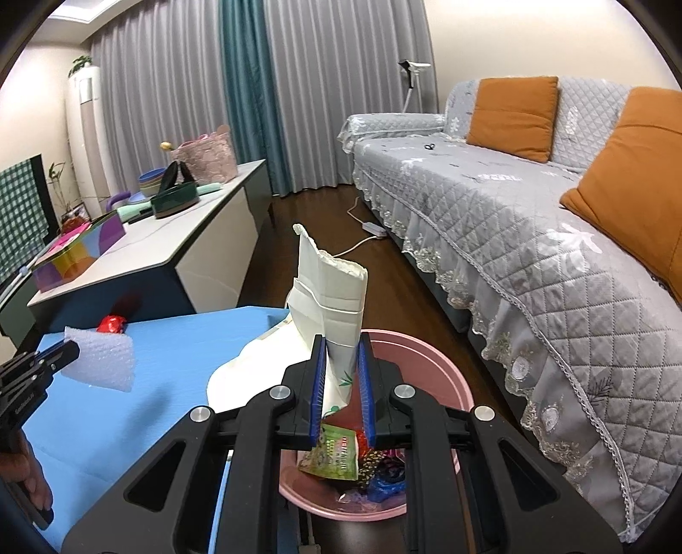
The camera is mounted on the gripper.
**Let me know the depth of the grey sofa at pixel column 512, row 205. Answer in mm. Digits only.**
346

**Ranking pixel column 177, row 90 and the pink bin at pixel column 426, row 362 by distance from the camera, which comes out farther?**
pixel column 177, row 90

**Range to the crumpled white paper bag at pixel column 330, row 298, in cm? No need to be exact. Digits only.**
11

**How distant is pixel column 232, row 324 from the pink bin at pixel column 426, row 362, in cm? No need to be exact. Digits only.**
27

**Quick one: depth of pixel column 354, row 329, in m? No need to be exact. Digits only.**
0.11

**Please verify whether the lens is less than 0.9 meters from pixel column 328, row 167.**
no

